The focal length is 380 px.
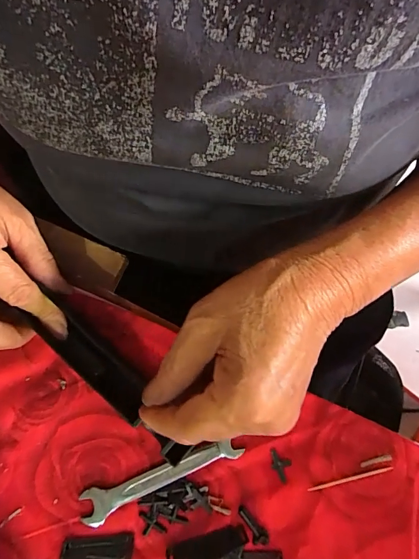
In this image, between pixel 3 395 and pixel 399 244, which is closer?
pixel 399 244

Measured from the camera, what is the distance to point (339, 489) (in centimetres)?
26.3

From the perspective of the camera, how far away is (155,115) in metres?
0.179

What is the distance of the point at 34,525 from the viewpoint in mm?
256

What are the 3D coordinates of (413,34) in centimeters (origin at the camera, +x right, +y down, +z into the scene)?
(7.2, -8.7, 13.5)

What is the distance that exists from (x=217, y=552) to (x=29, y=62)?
1.008 feet

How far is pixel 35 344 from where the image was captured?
28.1cm

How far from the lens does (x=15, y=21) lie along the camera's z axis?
17.0 centimetres

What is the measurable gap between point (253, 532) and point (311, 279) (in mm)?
181

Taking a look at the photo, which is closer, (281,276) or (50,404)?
(281,276)

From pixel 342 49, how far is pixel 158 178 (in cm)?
12.6

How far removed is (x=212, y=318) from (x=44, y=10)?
15.6 centimetres

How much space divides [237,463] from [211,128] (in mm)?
219

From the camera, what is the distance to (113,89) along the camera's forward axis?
0.570ft

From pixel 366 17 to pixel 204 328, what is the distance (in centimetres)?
14.7

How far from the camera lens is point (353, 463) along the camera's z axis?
26.6 cm

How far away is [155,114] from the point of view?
0.178m

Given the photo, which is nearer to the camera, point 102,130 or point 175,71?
point 175,71

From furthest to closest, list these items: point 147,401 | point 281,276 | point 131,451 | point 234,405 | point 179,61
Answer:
point 131,451 → point 147,401 → point 281,276 → point 234,405 → point 179,61

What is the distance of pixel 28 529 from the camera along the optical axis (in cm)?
25.5

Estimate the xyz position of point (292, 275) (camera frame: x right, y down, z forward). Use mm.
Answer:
(43, -2, 197)

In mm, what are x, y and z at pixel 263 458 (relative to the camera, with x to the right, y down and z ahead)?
(38, 125, 266)

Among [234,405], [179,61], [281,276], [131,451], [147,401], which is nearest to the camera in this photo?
[179,61]
